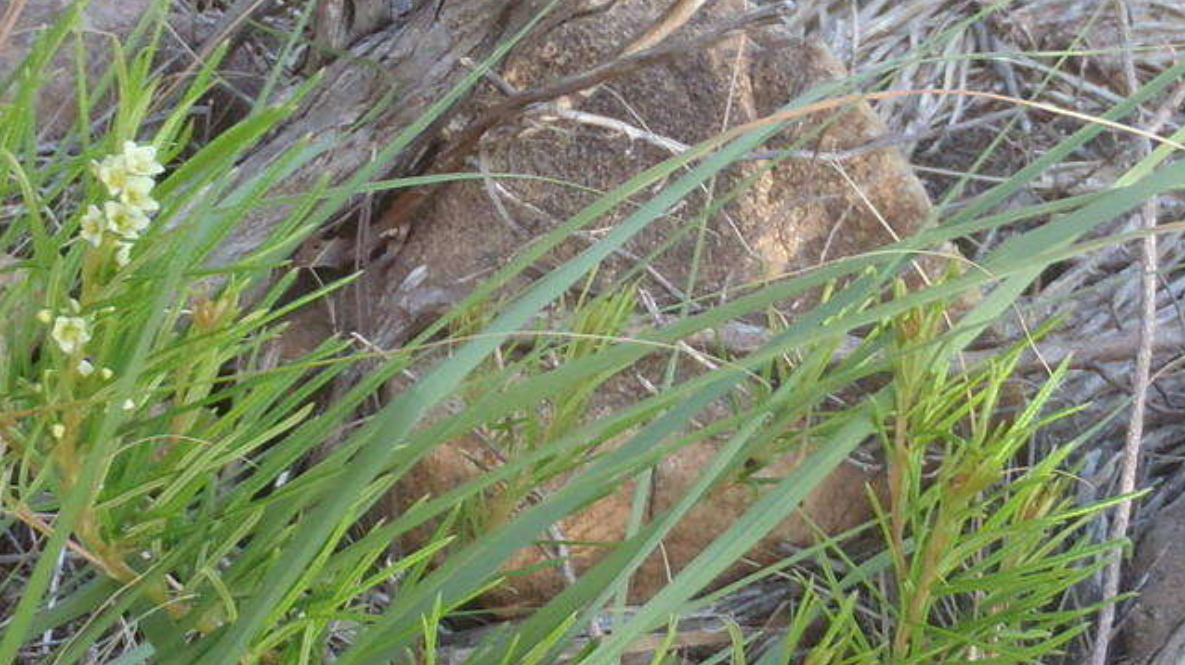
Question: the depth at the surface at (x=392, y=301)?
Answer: 46.9 cm.

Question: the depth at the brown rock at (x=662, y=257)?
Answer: 49.9 cm.

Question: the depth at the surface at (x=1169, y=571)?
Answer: 44.4 cm.

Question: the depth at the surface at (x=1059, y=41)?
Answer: 56.0 cm.

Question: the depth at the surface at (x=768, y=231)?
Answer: 49.4 cm.

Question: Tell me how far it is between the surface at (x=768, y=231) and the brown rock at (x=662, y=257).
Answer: 2.1 cm.

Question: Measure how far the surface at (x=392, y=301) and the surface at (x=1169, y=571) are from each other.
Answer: 14.4 cm.

